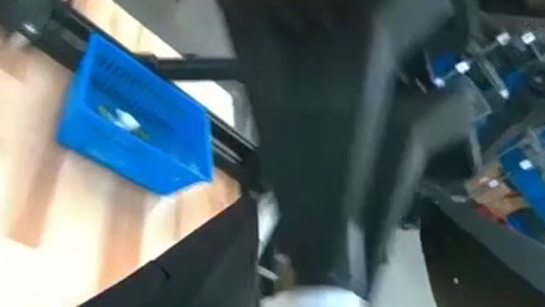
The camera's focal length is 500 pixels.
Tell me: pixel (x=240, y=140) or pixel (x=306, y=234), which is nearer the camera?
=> Pixel (x=306, y=234).
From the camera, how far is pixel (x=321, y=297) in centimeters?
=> 11 centimetres.
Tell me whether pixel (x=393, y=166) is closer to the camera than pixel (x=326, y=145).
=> Nope.
